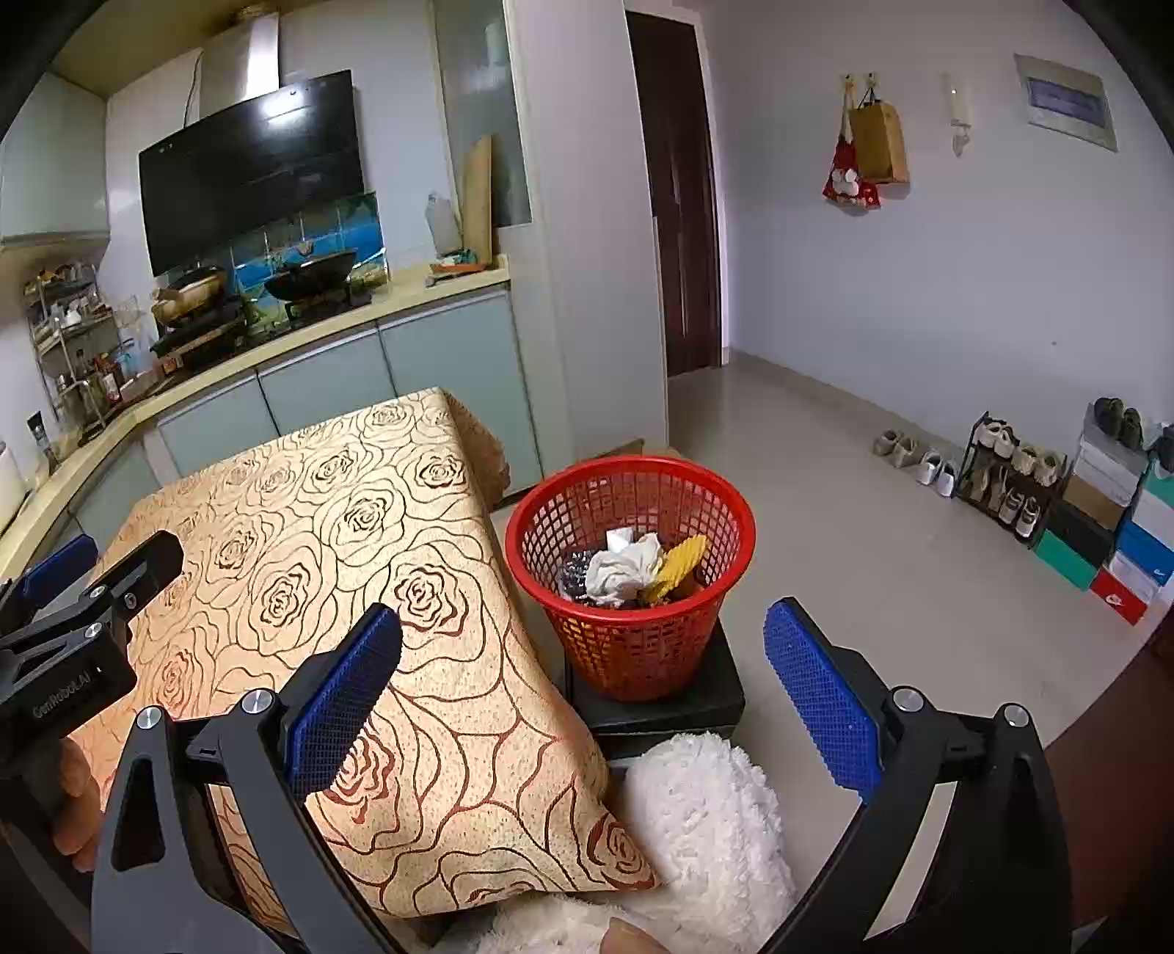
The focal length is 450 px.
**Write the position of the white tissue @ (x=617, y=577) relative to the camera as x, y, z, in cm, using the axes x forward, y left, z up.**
35.4, -2.7, -7.6

